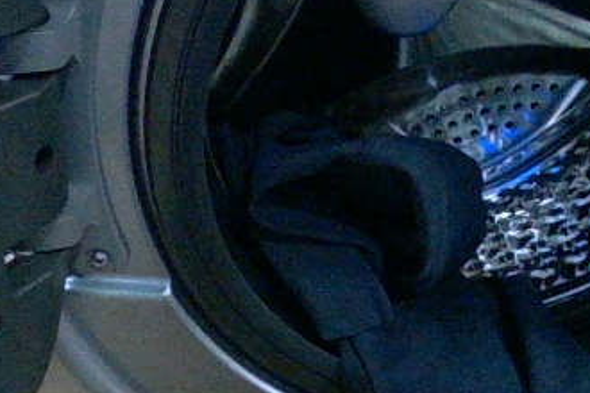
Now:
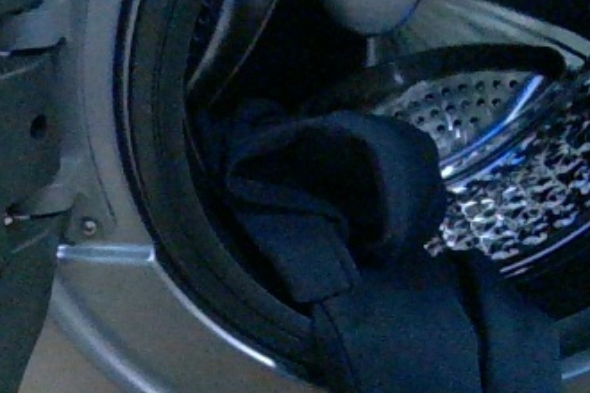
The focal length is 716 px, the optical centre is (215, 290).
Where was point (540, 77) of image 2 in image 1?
[583, 81]
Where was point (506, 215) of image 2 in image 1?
[543, 229]
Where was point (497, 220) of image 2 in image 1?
[533, 235]
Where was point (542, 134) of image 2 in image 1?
[583, 143]
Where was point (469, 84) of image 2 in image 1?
[506, 87]
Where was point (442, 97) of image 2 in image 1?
[477, 100]
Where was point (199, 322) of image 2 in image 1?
[218, 359]
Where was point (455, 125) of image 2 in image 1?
[489, 130]
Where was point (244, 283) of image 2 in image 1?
[267, 318]
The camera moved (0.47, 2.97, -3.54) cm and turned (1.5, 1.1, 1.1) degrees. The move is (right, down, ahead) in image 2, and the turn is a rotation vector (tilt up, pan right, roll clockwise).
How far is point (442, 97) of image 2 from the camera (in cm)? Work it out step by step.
Same point in image 1: (477, 100)
Lens distortion: small
Without the rotation = (477, 100) rotated by (-1.5, -1.1, -1.1) degrees = (456, 116)
Shift in y = 116 - 97 = 19 px
Pixels from centre = 116 - 290 = -174 px
Depth = (focal length * move down - pixels from centre * move ahead) / shift = (716 * 2.97 - (-174) * (-3.54)) / 19 = (2126.52 - 615.96) / 19 = 1510.56 / 19 = 79.5 cm
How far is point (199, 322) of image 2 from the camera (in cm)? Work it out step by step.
Same point in image 1: (218, 359)
Lens distortion: small
Without the rotation = (218, 359) rotated by (-1.5, -1.1, -1.1) degrees = (206, 378)
Shift in y = 378 - 322 = 56 px
Pixels from centre = 378 - 290 = 88 px
Depth = (focal length * move down - pixels from centre * move ahead) / shift = (716 * 2.97 - 88 * (-3.54)) / 56 = (2126.52 - (-311.52)) / 56 = 2438.04 / 56 = 43.5 cm
